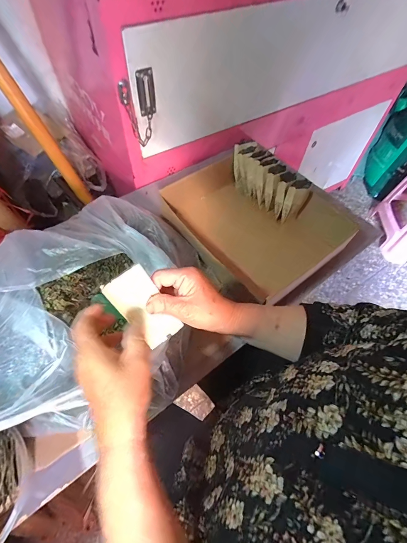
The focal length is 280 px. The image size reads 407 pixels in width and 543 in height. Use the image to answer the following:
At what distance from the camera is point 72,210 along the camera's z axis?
95.2 centimetres

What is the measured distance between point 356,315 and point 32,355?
430 millimetres

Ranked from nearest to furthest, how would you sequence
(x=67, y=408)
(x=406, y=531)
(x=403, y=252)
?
(x=406, y=531) < (x=67, y=408) < (x=403, y=252)

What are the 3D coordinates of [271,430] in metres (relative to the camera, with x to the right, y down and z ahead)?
(0.062, 0.143, 0.251)

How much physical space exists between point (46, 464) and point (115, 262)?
0.998 feet

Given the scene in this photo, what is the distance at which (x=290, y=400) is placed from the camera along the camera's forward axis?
0.258 metres

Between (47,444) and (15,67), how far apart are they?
3.466 feet

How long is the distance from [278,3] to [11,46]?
2.500 ft

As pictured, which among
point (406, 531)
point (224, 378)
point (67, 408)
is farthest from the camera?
point (224, 378)

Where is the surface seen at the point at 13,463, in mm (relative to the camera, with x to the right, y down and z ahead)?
(-209, 212, 306)

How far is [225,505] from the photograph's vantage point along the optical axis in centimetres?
23.2

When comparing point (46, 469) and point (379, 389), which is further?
point (46, 469)

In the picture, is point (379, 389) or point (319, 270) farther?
point (319, 270)

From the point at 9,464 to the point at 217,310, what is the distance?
0.283 m

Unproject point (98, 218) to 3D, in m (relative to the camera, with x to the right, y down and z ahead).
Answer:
(-0.195, -0.099, 0.516)

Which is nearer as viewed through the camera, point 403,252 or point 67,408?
point 67,408

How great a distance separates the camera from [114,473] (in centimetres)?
23.3

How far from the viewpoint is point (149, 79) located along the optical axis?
0.543 m

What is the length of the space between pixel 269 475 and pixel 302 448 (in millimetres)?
34

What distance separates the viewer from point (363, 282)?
4.106 ft

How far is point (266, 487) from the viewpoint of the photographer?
210 millimetres

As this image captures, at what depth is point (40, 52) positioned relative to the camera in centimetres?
83.5

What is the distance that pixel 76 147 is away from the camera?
89.3 centimetres
